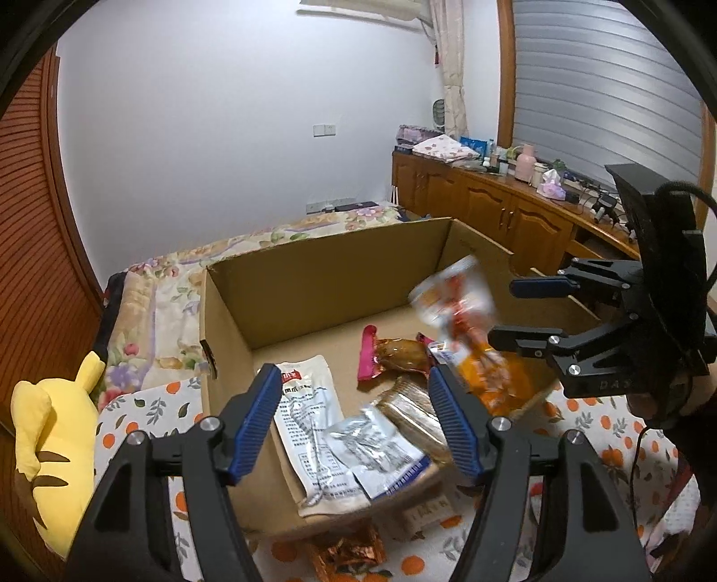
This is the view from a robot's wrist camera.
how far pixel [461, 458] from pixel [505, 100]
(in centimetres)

209.5

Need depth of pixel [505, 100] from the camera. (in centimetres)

130.1

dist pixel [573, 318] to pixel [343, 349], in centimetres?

25.5

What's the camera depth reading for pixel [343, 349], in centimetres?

31.8

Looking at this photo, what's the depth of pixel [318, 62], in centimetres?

137.8

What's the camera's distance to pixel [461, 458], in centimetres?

6.8

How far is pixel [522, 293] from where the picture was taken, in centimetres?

20.6

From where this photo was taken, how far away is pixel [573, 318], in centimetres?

20.1

